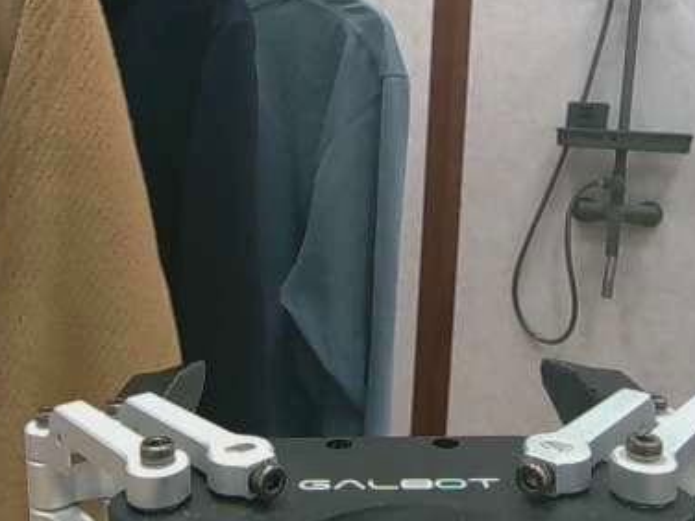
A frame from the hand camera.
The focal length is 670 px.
Less than 30 cm from the camera: is that where the garment at [339, 189] is? (Y/N)
N
Give the depth of the spot at [344, 17] relative to the camera. Give it in centimeters.
The image puts the spot at [344, 17] at a depth of 57.7 cm.
depth from camera for the rack post at [446, 108]
Give it in centimeters.
From where the picture was taken, the rack post at [446, 108] is about 87.5 cm away.
What depth does the camera see the spot at [231, 2] at, in centimeters?
The estimated depth of the spot at [231, 2] from the camera is 47.6 cm.
Which is the far one, the spot at [596, 76] or the spot at [10, 366]?
Comparing the spot at [10, 366] and the spot at [596, 76], the more distant object is the spot at [596, 76].
